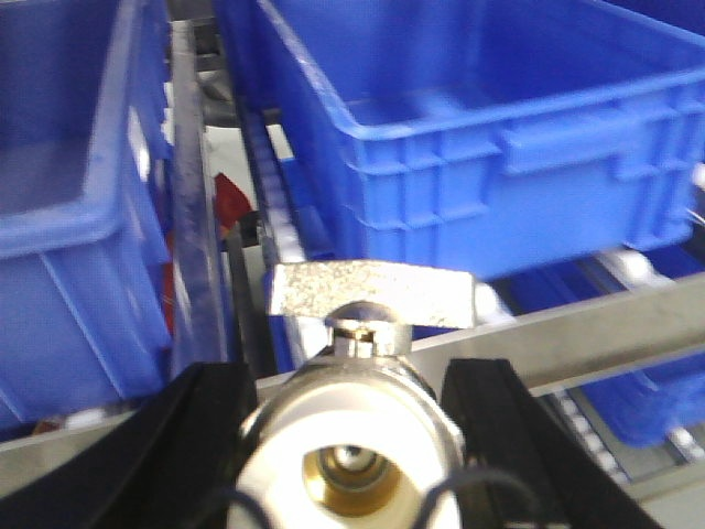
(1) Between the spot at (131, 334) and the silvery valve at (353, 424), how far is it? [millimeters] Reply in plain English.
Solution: About 313 millimeters apart.
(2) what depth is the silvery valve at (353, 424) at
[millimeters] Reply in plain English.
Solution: Depth: 95 millimeters.
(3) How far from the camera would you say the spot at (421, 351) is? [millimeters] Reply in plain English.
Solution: The depth is 440 millimeters.
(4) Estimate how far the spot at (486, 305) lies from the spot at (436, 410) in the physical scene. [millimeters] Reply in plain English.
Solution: It's about 377 millimeters.
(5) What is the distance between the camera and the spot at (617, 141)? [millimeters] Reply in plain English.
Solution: Estimated at 411 millimeters.
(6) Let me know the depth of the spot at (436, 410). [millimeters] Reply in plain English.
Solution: Around 102 millimeters.
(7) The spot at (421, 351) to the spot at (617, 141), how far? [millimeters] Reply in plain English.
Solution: About 217 millimeters.
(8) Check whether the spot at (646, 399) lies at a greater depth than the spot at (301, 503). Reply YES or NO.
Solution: YES
